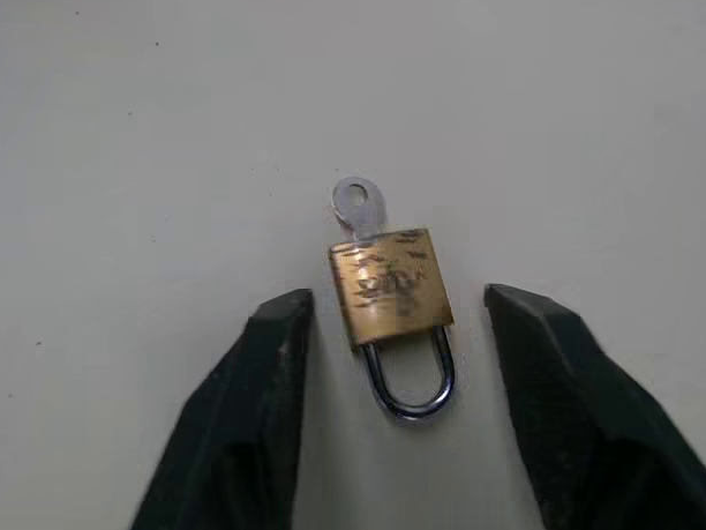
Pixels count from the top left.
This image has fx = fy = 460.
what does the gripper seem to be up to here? reaching to pick up a small lock
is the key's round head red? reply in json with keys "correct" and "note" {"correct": false, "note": "the key's head is silvery grey, not red"}
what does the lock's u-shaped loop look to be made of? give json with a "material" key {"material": "shiny metal, probably steel"}
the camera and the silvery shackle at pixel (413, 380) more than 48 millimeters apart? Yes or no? yes
